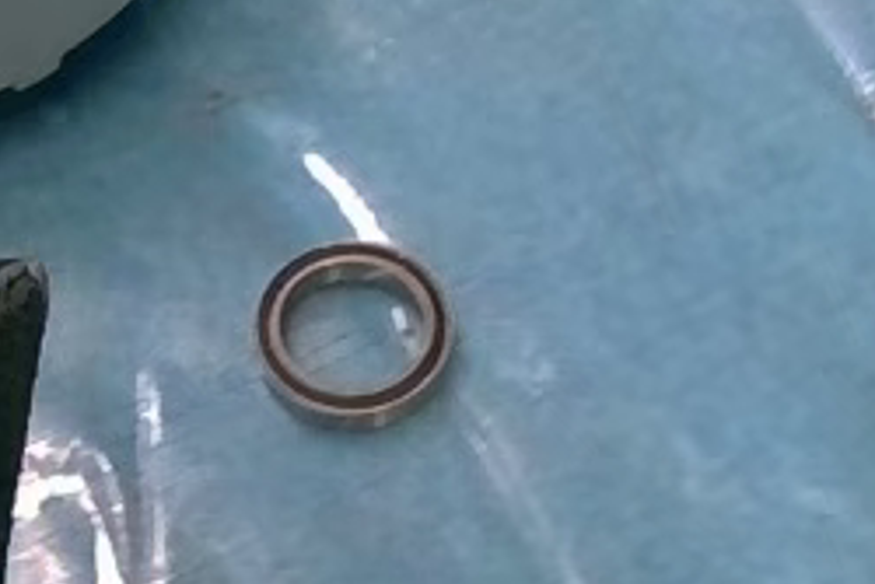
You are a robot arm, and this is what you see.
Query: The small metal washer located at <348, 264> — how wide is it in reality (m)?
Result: ~0.020 m
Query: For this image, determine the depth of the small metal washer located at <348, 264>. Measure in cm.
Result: ~14.7 cm
